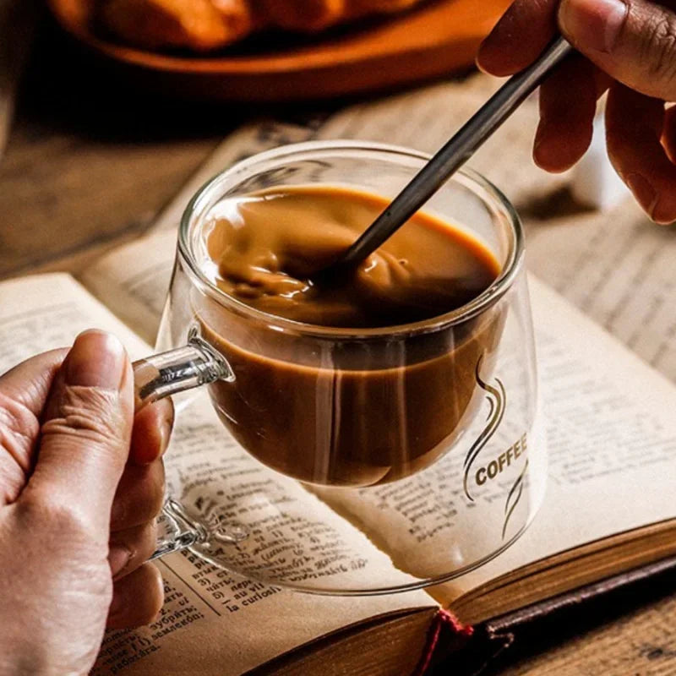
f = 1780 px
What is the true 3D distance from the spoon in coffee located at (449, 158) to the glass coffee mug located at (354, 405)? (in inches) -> 2.3 inches.
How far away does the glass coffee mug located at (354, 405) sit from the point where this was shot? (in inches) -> 15.7 inches.
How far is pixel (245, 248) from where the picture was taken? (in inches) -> 16.5 inches.
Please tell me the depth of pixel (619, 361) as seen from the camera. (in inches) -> 19.8 inches.
